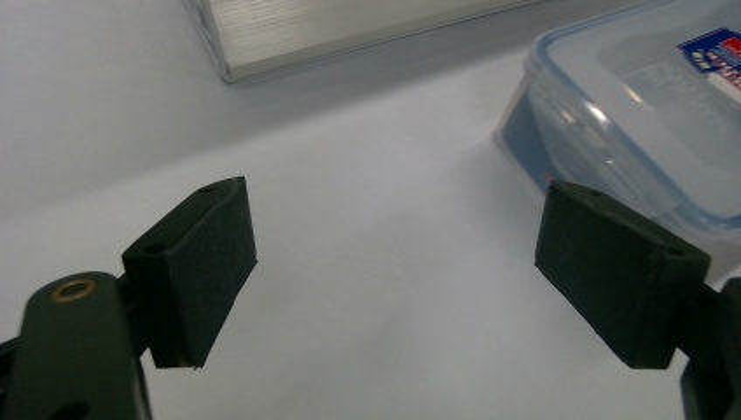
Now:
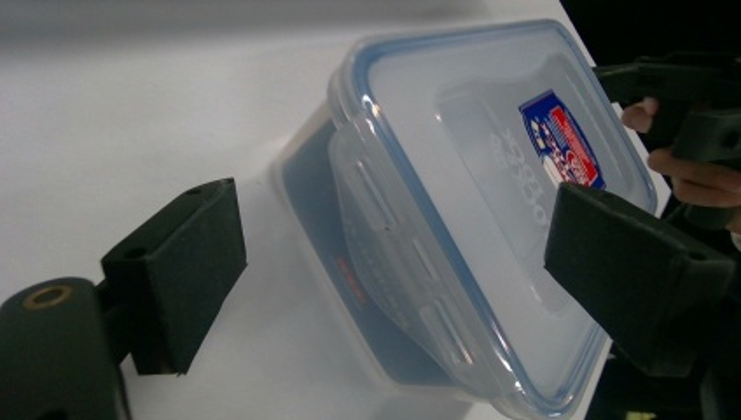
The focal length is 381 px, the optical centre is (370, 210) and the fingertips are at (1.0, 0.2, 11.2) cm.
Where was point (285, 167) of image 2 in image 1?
[502, 128]
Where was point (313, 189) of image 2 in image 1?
[523, 132]
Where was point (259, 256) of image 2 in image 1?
[480, 188]
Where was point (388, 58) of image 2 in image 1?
[560, 39]
